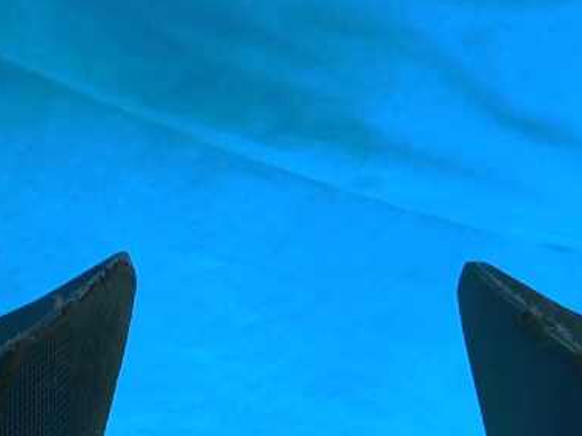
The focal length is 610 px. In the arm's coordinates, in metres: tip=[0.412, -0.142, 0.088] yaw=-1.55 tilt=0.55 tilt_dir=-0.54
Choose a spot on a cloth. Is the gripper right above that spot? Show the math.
Cloth: pixel (303, 68)
Going straight down, the gripper lands at: (240, 167)
Offset right in the picture ≈ 0.022 m
Offset up in the picture ≈ 0.034 m
Picture right, in the arm's axes = (cos(yaw), sin(yaw)) = (cos(-1.55), sin(-1.55)) = (0.021, -1.000)
Picture up, in the arm's axes = (-sin(yaw), cos(yaw)) = (1.000, 0.021)
Move = offset right × picture right + offset up × picture up = 0.022 × (0.021, -1.000) + 0.034 × (1.000, 0.021) = (0.034, -0.021) m
Goal = tip + move = (0.412, -0.142) + (0.034, -0.021) = (0.446, -0.163) m
Length of the move = √(0.034² + (-0.021)²) = 0.040 m
Lined up (within 0.02 m)? 0.040 ≥ 0.02, so no
